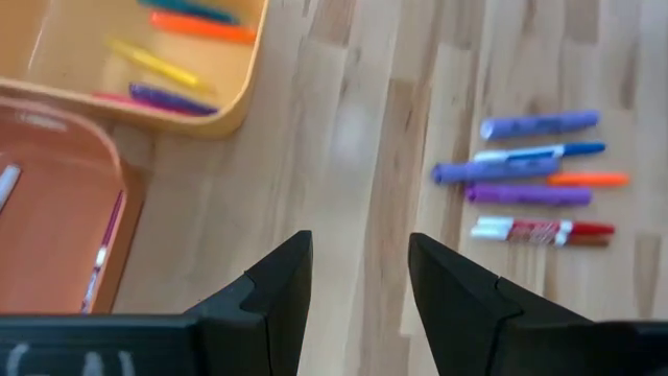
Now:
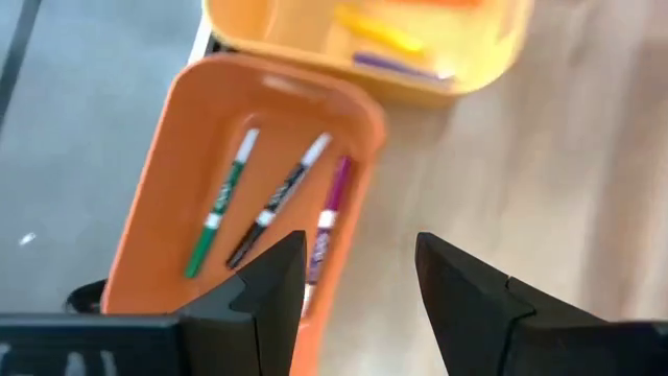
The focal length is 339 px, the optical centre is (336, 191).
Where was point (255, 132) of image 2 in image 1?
[13, 169]
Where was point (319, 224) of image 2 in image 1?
[97, 260]
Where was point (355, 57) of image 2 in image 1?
[132, 89]
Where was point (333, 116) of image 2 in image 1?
[97, 148]
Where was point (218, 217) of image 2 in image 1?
out of view
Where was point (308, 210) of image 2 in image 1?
[82, 249]
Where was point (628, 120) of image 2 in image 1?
[388, 143]
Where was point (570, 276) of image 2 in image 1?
[350, 285]
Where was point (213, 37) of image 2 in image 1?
out of view
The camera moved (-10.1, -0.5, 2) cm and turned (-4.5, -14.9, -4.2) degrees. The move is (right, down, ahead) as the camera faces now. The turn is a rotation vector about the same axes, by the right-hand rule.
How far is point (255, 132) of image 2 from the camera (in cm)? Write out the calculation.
Match in image 1: (13, 169)
Lens distortion: small
Without the rotation = (13, 169) rotated by (4.5, 14.9, 4.2) degrees = (151, 131)
Disparity in x = 151 − 255 = -104 px
Pixels from centre = 151 − 336 = -185 px
Depth = (focal length × move right − pixels from centre × move ahead) ÷ disparity = (339 × (-10.1) − (-185) × 2) ÷ (-104) = (-3423.9 − (-370)) ÷ (-104) = -3053.9 ÷ (-104) = 29.4 cm
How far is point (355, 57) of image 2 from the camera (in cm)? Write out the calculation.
Match in image 1: (132, 89)
Lens distortion: small
Without the rotation = (132, 89) rotated by (4.5, 14.9, 4.2) degrees = (242, 61)
Disparity in x = 242 − 355 = -113 px
Pixels from centre = 242 − 336 = -94 px
Depth = (focal length × move right − pixels from centre × move ahead) ÷ disparity = (339 × (-10.1) − (-94) × 2) ÷ (-113) = (-3423.9 − (-188)) ÷ (-113) = -3235.9 ÷ (-113) = 28.6 cm
